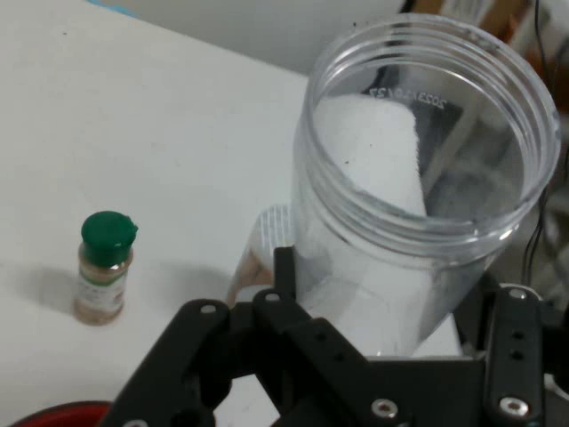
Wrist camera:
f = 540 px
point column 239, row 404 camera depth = 432 mm
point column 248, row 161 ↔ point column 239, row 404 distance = 299 mm
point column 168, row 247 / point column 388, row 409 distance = 444 mm
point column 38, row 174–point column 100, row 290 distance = 185 mm
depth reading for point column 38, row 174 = 530 mm
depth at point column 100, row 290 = 408 mm
